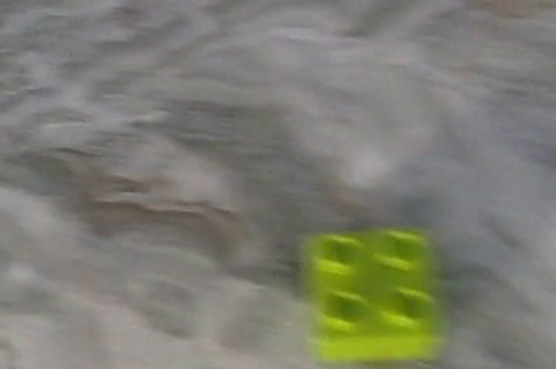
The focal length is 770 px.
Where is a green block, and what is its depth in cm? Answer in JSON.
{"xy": [368, 280], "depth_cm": 20.4}
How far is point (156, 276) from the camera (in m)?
0.238
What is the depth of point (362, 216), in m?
0.234
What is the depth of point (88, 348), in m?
0.233
